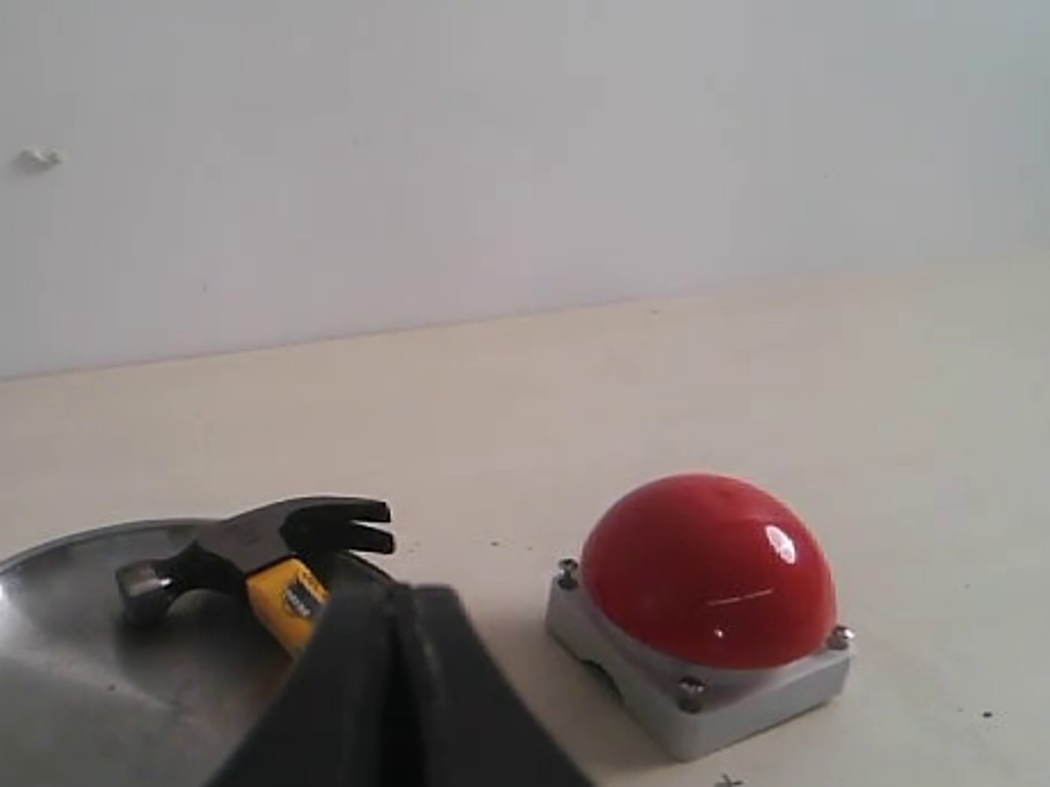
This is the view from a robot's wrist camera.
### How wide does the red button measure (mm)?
84 mm

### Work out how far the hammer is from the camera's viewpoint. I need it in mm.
441 mm

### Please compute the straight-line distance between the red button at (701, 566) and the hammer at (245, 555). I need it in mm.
172 mm

